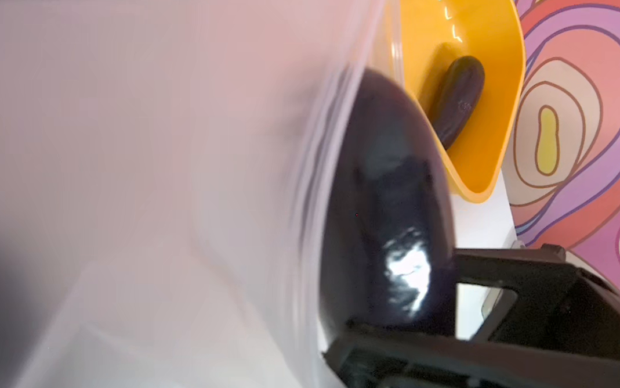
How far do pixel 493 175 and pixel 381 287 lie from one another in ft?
0.851

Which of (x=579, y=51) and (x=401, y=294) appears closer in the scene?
(x=401, y=294)

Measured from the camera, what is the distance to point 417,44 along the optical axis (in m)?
0.389

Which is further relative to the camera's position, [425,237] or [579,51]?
[579,51]

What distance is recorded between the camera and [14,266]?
0.163 m

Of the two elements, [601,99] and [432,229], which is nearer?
[432,229]

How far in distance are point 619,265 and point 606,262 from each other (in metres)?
0.016

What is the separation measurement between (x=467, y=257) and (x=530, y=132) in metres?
0.492

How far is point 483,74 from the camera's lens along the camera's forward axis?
1.288 feet

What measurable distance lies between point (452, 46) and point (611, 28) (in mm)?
202

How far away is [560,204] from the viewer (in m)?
0.543

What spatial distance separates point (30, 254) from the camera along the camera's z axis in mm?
167

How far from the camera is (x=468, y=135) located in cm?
37.3

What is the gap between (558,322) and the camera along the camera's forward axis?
0.137 m

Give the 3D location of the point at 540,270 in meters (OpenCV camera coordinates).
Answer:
(0.084, 0.026, 0.134)

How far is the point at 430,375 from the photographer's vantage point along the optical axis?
0.097 m

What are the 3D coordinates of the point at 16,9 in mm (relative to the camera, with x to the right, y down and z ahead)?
(-121, -72, 174)

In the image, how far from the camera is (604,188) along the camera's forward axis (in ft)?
1.626

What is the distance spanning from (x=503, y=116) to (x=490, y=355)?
0.335 metres

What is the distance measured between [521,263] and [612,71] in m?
0.465

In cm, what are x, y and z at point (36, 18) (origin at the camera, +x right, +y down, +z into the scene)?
(-11.6, -7.1, 17.9)
